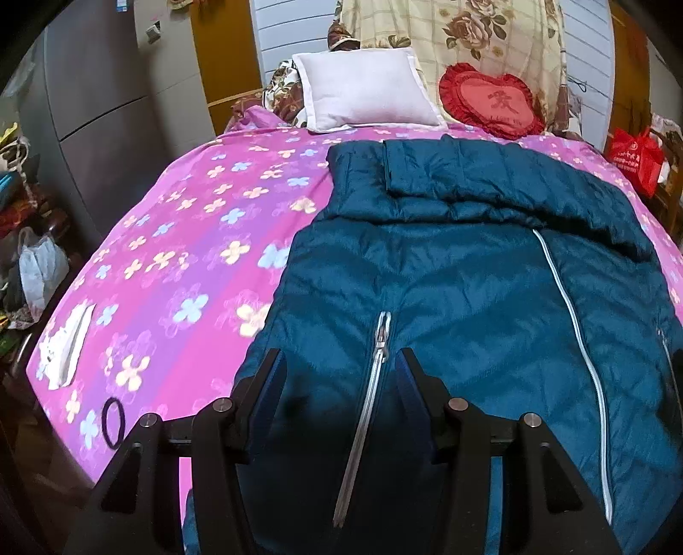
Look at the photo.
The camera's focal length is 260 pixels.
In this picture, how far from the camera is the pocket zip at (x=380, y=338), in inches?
Approx. 6.9 inches
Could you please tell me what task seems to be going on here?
A gripper seems to be handling or folding a garment laid on a bed.
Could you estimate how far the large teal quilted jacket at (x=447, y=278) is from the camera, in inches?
Approx. 7.8 inches
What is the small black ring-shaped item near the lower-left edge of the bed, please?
It looks like a hair tie.
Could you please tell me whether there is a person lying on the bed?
No, there isn't.
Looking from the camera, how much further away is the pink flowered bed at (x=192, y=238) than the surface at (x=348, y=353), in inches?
Approx. 6.0 inches
